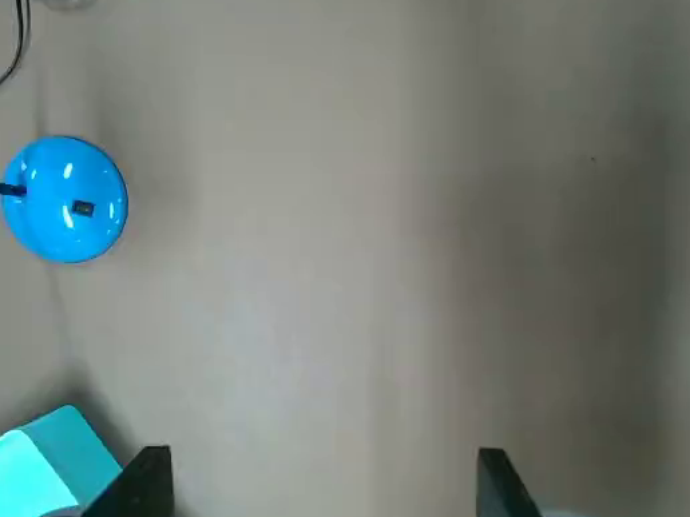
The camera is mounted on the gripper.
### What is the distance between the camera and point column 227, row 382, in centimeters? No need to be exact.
about 61 centimeters

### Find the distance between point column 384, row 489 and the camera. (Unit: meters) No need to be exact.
about 0.62 meters

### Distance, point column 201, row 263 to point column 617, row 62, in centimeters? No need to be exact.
about 51 centimeters

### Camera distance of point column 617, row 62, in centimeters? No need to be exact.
about 57 centimeters

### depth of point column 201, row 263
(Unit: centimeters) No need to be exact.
about 60 centimeters

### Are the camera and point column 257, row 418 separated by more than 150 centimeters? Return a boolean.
false

